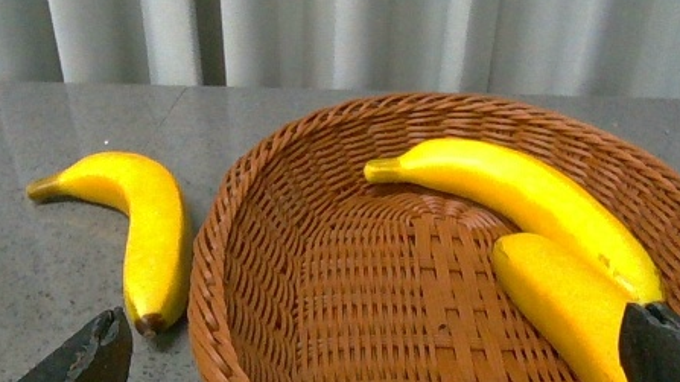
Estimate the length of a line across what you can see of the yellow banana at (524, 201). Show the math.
Physical size ~ 15.8 cm
Edges: (410, 150), (649, 257)
Size in pixels = sqrt((649 - 410)**2 + (257 - 150)**2) = 262 px
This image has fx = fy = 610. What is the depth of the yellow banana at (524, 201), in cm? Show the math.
Distance from the camera = focal length * physical size / size in pixels = 610 * 15.8 / 262 = 36.8 cm
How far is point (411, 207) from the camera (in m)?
0.405
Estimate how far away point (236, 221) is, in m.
0.306
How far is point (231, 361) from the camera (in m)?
0.213
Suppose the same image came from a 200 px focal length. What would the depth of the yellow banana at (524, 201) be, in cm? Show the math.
Distance from the camera = focal length * physical size / size in pixels = 200 * 15.8 / 262 = 12.1 cm
